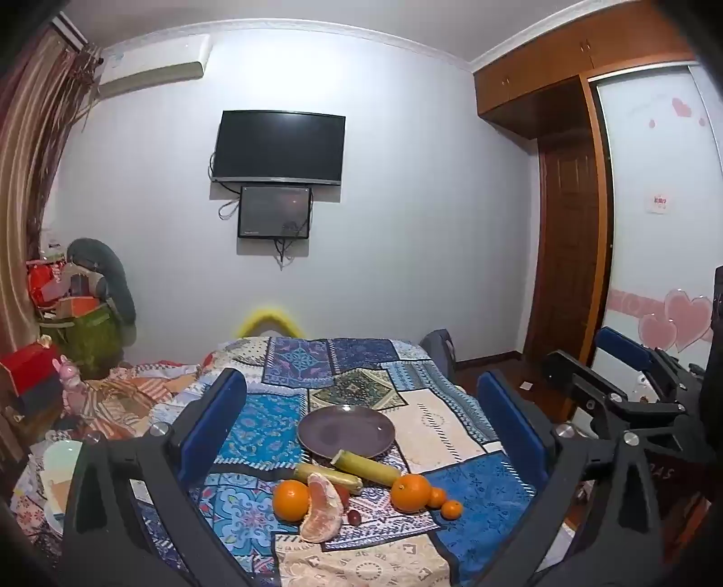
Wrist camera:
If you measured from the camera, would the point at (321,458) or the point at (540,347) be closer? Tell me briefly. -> The point at (321,458).
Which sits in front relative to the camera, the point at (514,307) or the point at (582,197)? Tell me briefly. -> The nearer one is the point at (582,197).
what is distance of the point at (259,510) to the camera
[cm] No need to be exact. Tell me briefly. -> Close to 29 cm.
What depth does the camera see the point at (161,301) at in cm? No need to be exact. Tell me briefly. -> About 133 cm from the camera.
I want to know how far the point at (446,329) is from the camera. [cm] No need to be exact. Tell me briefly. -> Roughly 196 cm from the viewpoint.
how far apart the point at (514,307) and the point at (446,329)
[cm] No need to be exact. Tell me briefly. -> That's roughly 76 cm.
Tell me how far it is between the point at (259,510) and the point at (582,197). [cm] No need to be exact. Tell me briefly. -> Straight line: 241 cm.
